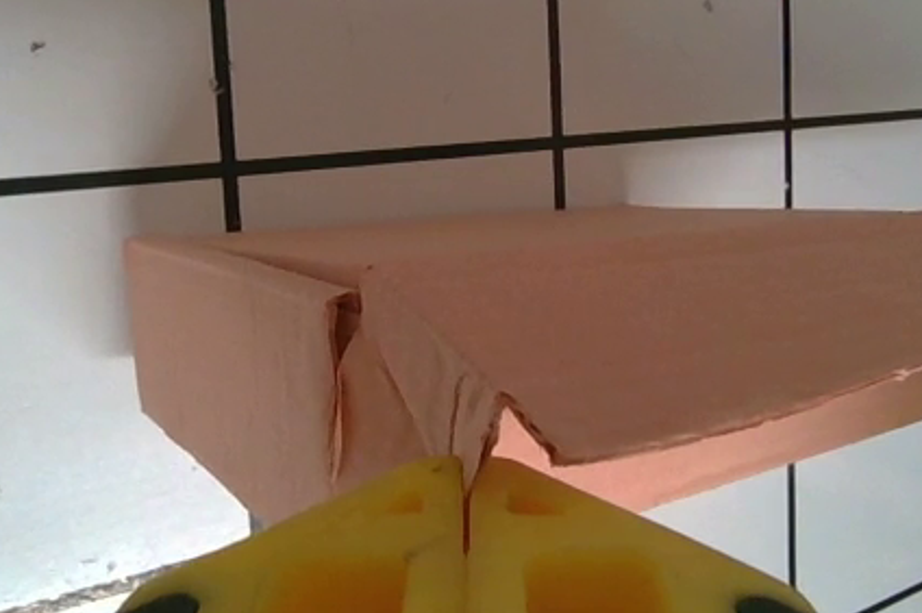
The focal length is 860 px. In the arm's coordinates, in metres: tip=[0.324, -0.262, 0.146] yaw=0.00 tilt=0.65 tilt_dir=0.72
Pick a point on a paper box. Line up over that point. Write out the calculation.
Paper box: pixel (707, 392)
Going straight down, the gripper lands at: (337, 416)
Gap right in the image ≈ 0.025 m
Gap up in the image ≈ 0.011 m
Image right, in the arm's axes = (cos(yaw), sin(yaw)) = (cos(0.00), sin(0.00)) = (1.000, 0.000)
Image up, in the arm's axes = (-sin(yaw), cos(yaw)) = (0.000, 1.000)
Move = gap right × image right + gap up × image up = 0.025 × (1.000, 0.000) + 0.011 × (0.000, 1.000) = (0.025, 0.011) m
Target = tip + move = (0.324, -0.262) + (0.025, 0.011) = (0.349, -0.251) m
Length of the move = √(0.025² + 0.011²) = 0.027 m
Lined up before the move (within 0.02 m)? 0.027 ≥ 0.02, so no
